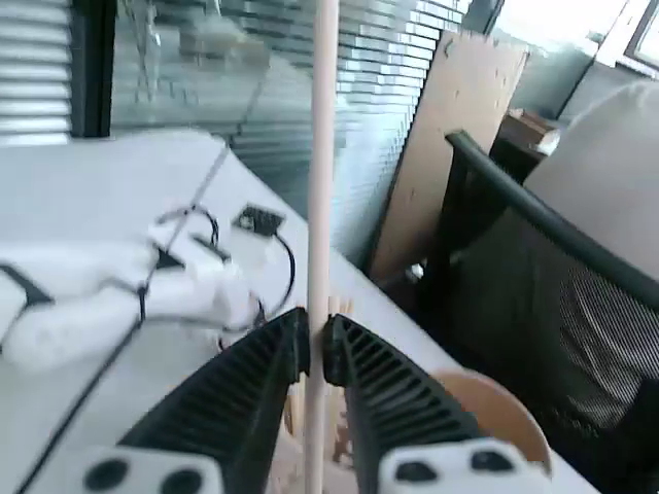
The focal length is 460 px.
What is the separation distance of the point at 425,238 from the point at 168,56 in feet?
3.039

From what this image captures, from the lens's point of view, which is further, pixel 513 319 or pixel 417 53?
pixel 417 53

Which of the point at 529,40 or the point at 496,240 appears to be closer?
the point at 496,240

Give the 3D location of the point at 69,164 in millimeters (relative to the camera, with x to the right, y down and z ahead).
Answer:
(-345, -106, 593)

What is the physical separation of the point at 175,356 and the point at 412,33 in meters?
0.863

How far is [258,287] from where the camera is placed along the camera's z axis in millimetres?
539

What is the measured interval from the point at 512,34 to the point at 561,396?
3.246ft

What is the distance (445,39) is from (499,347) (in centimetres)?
68.7

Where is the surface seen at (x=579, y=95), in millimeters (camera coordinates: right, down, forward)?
(917, -585, 1791)

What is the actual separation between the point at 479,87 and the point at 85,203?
989 mm

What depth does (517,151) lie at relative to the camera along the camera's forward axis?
4.766ft

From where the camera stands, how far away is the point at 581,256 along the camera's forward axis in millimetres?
516

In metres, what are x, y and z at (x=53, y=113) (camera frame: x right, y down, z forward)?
(-0.381, -0.177, 0.617)

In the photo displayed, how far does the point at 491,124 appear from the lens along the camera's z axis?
133.3 centimetres

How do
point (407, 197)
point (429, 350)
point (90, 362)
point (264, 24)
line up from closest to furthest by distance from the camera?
1. point (90, 362)
2. point (429, 350)
3. point (264, 24)
4. point (407, 197)

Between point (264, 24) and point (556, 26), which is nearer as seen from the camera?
point (264, 24)

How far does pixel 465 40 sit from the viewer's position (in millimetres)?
1067

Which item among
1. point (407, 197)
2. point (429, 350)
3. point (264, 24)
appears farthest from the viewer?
point (407, 197)

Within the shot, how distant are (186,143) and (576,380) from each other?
0.674 meters

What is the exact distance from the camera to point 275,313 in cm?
51.5

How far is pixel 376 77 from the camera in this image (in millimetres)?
1018

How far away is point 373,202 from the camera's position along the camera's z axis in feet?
4.177

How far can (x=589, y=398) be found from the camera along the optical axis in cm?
64.4
